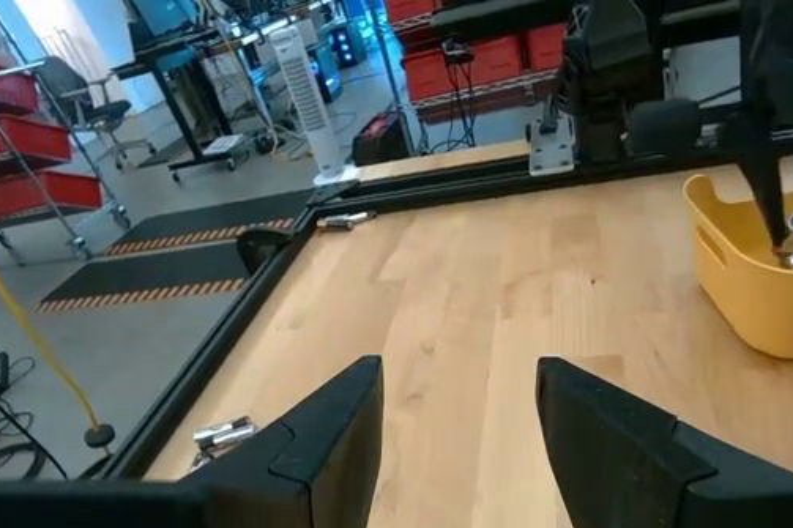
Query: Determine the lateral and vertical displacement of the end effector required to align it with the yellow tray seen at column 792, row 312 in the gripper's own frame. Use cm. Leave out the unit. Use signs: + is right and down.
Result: (20.2, 5.8)
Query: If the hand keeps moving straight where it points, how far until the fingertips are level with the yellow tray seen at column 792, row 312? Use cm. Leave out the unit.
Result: 17.5
